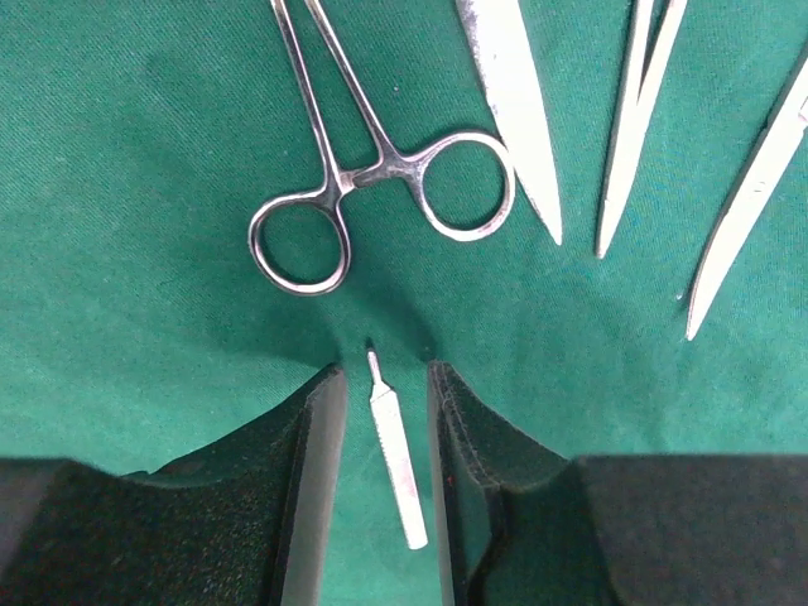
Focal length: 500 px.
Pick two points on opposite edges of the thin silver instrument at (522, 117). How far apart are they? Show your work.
Real span: about 1.1 cm
Edges: (497, 125), (544, 111)
Span in pixels = sqrt((544 - 497)^2 + (125 - 111)^2) = 49 px
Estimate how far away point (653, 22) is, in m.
0.101
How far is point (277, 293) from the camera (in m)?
0.130
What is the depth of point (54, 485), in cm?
3.2
